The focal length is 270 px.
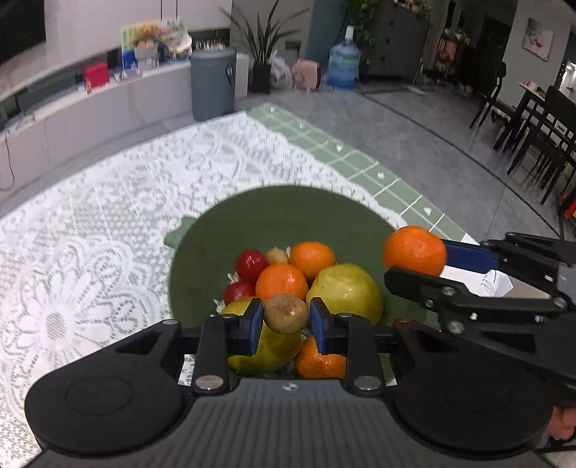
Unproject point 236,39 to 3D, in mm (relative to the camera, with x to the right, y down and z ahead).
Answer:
(-371, -1410, 1467)

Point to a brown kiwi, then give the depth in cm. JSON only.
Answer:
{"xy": [286, 312], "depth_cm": 14.5}

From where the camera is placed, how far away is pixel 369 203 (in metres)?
0.38

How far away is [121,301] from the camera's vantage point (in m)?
0.24

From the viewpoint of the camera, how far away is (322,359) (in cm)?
18.6

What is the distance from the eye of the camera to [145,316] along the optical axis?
233 millimetres

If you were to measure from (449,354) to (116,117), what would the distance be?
1.60 meters

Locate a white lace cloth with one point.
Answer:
(90, 234)

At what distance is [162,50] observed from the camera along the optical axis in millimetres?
1169

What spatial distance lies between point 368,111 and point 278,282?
191.6 centimetres

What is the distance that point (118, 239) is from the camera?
0.943 feet

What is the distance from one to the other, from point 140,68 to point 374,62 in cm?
211.8

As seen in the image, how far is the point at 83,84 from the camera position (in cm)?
101.9

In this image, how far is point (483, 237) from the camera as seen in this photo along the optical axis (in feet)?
3.40

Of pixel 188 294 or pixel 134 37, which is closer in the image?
pixel 188 294

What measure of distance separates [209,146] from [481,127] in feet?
10.37

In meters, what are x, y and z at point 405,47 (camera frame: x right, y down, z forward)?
(1.297, -2.163, 2.216)

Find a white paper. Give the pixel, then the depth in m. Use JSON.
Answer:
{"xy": [498, 284], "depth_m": 0.321}

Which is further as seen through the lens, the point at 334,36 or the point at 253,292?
the point at 334,36

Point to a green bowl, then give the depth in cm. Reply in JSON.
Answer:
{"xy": [281, 215], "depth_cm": 26.8}

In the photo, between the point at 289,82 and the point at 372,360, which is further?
the point at 289,82
